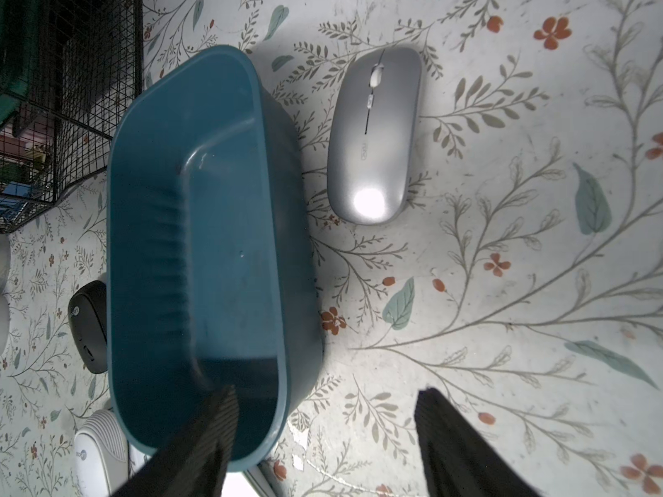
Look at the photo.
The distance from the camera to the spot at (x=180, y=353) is 24.8 cm.
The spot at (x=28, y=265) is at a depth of 44.6 cm.
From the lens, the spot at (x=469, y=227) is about 16.9 cm away.
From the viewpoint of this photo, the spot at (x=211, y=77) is 20.4 cm away.
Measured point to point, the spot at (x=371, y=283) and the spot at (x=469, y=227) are 7.0 cm apart.
